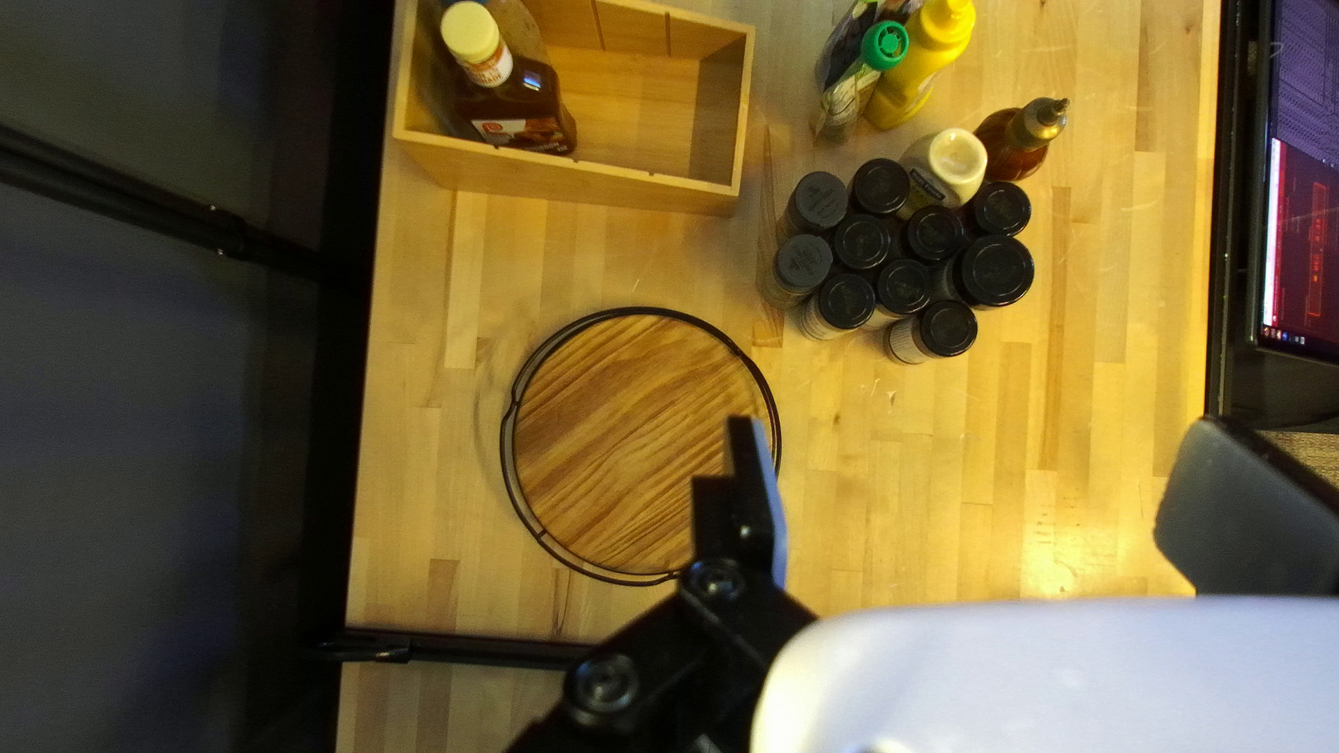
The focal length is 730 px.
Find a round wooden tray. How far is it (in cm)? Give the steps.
Position in the image: (634, 383)
Edges: (535, 538), (724, 335)
Size in the image = √((724 − 535)² + (538 − 335)²) = 277 px
Real size ≈ 24.5 cm
Distance from the camera = focal length × real size / size in the image = 730 × 24.5 / 277 = 64.6 cm
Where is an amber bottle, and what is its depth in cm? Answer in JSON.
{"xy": [1015, 132], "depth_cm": 53.6}
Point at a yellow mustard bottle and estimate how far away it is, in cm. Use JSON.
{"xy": [895, 90], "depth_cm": 60.5}
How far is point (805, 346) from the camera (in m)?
0.67
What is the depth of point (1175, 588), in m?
0.66
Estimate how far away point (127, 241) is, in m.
0.59
